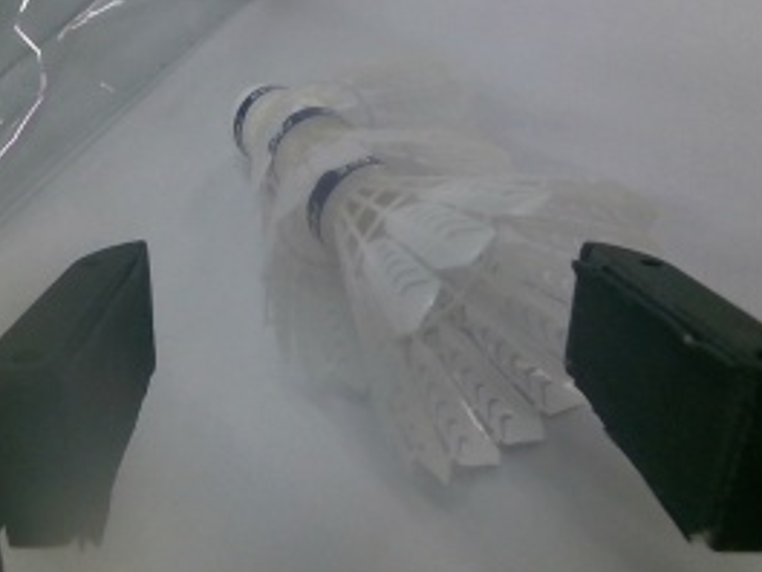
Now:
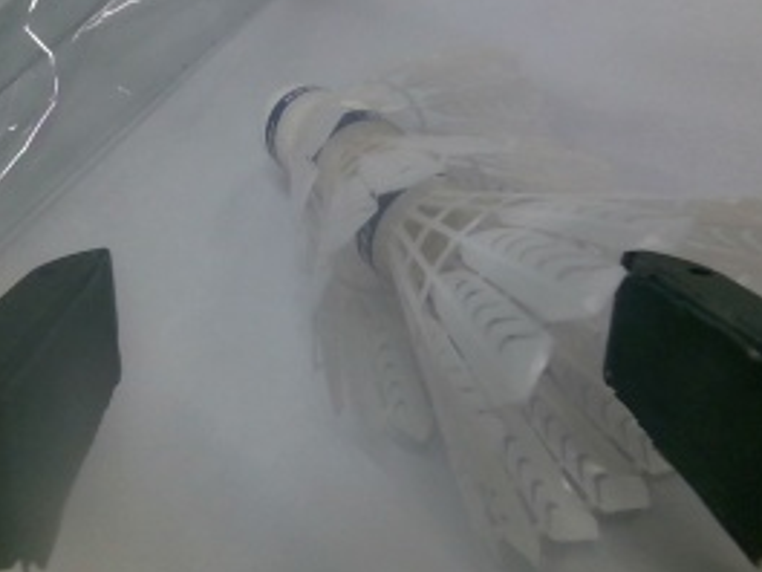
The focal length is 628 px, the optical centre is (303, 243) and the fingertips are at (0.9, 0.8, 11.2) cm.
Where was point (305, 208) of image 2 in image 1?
[265, 192]
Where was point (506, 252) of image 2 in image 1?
[416, 221]
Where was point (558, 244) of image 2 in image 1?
[453, 213]
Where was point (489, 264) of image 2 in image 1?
[404, 231]
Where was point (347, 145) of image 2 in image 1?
[302, 138]
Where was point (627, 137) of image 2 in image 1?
[545, 133]
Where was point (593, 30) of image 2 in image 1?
[524, 40]
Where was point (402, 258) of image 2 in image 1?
[343, 232]
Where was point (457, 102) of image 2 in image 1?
[400, 101]
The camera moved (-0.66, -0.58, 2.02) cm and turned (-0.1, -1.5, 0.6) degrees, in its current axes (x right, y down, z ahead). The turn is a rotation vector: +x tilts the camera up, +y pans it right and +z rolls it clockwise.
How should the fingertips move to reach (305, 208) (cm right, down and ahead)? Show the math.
Same point in image 1: (265, 192)
Lens distortion: small
With the camera's turn undone = (265, 192) rotated by (0.1, 1.5, -0.6) degrees = (281, 191)
Disparity in x = 281 - 305 = -24 px
Pixels from centre = 281 - 303 = -22 px
Depth = (focal length * move right - pixels from centre * move ahead) / disparity = (628 * (-0.66) - (-22) * 2.02) / (-24) = (-414.48 - (-44.44)) / (-24) = -370.04 / (-24) = 15.4 cm
Right of the camera = (x - centre x) * depth / focal length = (305 - 303) * 15.4 / 628 = 0.0 cm
Down from the camera = (y - centre y) * depth / focal length = (208 - 243) * 15.4 / 628 = -0.9 cm
Offset = (right, down, depth) - fingertips = (0.0, -0.9, 15.4) - (0.9, 0.8, 11.2) = (-0.9, -1.7, 4.2) cm
Between the fingers? no
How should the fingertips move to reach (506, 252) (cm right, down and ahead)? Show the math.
Same point in image 1: (416, 221)
Lens distortion: small
With the camera's turn undone = (416, 221) rotated by (0.1, 1.5, -0.6) degrees = (433, 219)
Disparity in x = 433 - 506 = -73 px
Pixels from centre = 433 - 303 = 130 px
Depth = (focal length * move right - pixels from centre * move ahead) / disparity = (628 * (-0.66) - 130 * 2.02) / (-73) = (-414.48 - 262.6) / (-73) = -677.08 / (-73) = 9.3 cm
Right of the camera = (x - centre x) * depth / focal length = (506 - 303) * 9.3 / 628 = 3.0 cm
Down from the camera = (y - centre y) * depth / focal length = (252 - 243) * 9.3 / 628 = 0.1 cm
Offset = (right, down, depth) - fingertips = (3.0, 0.1, 9.3) - (0.9, 0.8, 11.2) = (2.1, -0.7, -1.9) cm
Between the fingers? maybe
